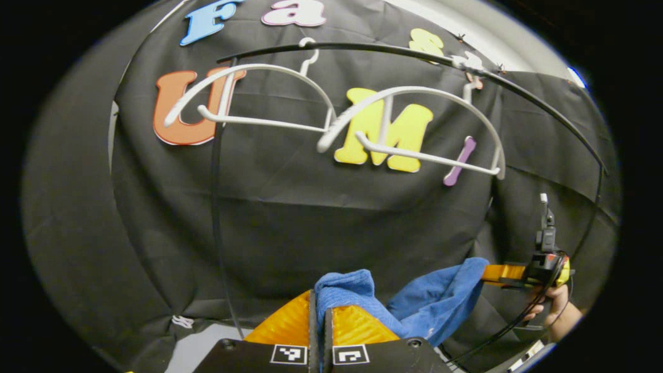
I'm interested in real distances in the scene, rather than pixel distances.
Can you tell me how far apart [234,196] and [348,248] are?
475mm

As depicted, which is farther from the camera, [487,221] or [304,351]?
[487,221]

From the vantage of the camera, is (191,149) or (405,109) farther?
(405,109)

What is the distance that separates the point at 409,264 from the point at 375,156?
0.66 meters

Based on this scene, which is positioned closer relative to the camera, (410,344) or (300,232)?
(410,344)

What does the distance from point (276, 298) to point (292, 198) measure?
57.4cm

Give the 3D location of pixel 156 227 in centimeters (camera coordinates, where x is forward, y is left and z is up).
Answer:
(50.3, 63.5, -15.0)

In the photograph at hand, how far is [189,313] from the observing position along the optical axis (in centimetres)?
63.8

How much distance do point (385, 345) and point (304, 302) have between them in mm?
65

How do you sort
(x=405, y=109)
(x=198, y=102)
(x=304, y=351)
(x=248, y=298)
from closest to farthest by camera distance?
1. (x=304, y=351)
2. (x=198, y=102)
3. (x=405, y=109)
4. (x=248, y=298)

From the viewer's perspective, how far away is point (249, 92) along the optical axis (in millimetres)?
468

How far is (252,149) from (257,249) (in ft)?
1.27

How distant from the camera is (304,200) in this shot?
0.62m

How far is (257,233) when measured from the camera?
2.011 ft

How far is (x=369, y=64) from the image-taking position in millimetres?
530

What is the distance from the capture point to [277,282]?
718mm

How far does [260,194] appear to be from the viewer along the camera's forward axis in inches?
22.53

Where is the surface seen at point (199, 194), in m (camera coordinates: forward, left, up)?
(0.523, 0.405, -0.018)

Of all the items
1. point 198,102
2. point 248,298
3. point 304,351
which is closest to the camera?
point 304,351

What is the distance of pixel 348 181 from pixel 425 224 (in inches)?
17.45

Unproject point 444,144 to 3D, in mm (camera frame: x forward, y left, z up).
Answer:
(684, -441, 198)

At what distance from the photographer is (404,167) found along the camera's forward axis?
2.234 feet

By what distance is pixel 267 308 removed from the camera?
77.4 cm
